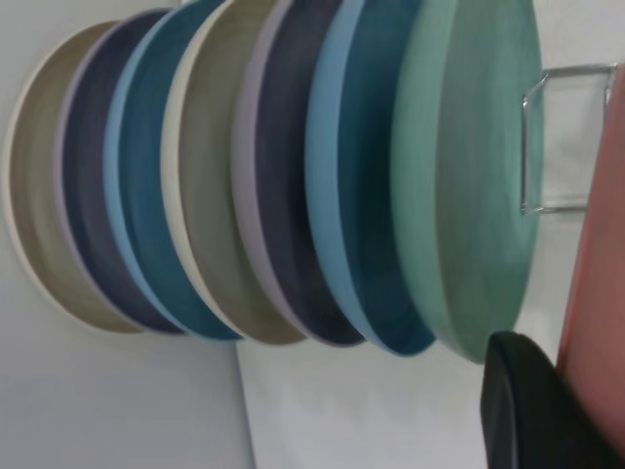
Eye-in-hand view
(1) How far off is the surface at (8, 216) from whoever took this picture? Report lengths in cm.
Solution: Approximately 32.4 cm.
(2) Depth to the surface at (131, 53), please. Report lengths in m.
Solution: Approximately 0.330 m.
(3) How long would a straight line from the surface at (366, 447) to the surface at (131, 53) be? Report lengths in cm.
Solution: Approximately 33.1 cm.
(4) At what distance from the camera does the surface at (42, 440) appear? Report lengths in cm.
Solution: Approximately 36.3 cm.
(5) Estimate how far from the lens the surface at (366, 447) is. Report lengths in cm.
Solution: Approximately 47.2 cm.
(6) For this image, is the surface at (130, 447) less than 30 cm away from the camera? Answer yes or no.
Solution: No.
